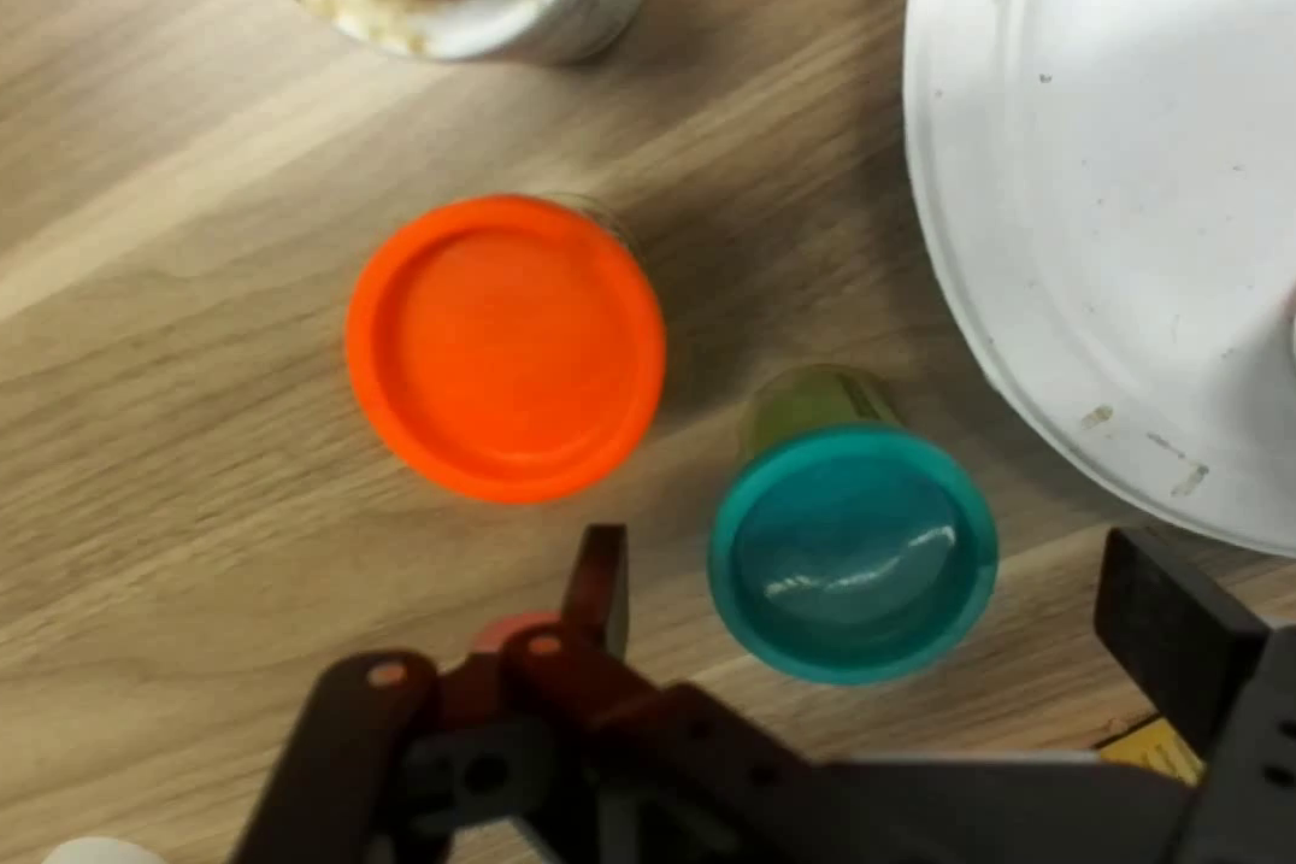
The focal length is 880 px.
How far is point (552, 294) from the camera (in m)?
0.14
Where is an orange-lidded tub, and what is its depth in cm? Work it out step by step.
Position in the image: (506, 348)
Endpoints: (345, 349), (665, 349)
Size in the image = 665 - 345 = 320 px
Actual size ≈ 5.1 cm
Distance from the camera = focal length · actual size / size in the image = 880 · 5.1 / 320 = 14.0 cm
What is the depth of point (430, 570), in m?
0.22
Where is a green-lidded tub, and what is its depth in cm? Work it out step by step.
Position in the image: (854, 552)
Endpoints: (728, 489), (994, 586)
Size in the image = √((994 - 728)² + (586 - 489)²) = 283 px
Actual size ≈ 5.0 cm
Distance from the camera = focal length · actual size / size in the image = 880 · 5.0 / 283 = 15.5 cm
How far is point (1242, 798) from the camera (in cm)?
8.0
